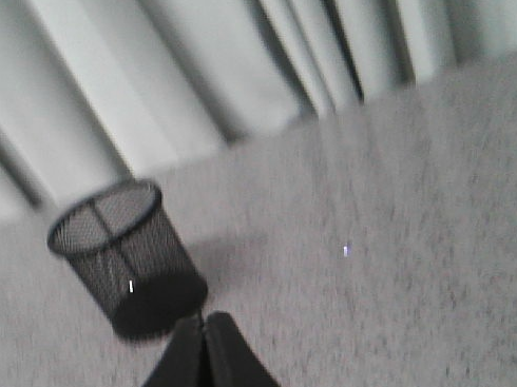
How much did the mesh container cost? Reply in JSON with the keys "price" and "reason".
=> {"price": null, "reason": "The photo doesn't show what it cost, so I can't tell."}
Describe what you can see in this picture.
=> A blurry, tilted view shows a black mesh cup standing on a speckled grey surface, with pale hanging folds like a curtain behind it and a dark shape at the bottom edge that is probably part of my gripper.
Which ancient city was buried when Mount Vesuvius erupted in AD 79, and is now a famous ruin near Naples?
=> Pompeii
Before I pick it up, is the bucket at pixel 129,258 wider than 4 cm? Answer yes or no.
=> Yes
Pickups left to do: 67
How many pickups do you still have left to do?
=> 67 pickups
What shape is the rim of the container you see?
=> Round
What distance separates the bucket at pixel 129,258 from the camera? Reply in plain English.
=> From where the picture was taken, the bucket at pixel 129,258 is about 34.2 cm away.
